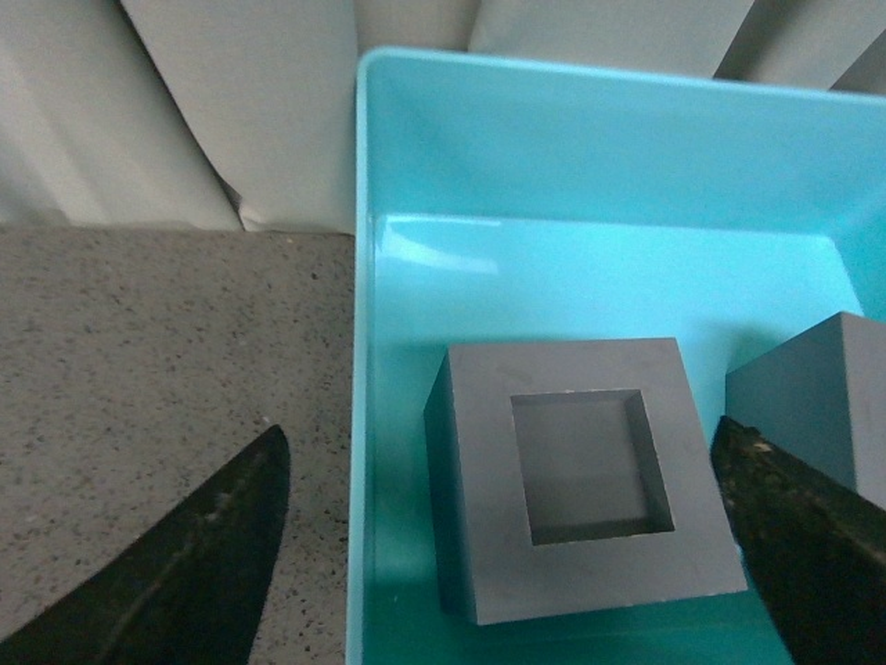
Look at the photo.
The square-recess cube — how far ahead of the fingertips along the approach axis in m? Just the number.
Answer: 0.061
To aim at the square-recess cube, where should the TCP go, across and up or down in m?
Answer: 0.037 to the right / 0.068 down
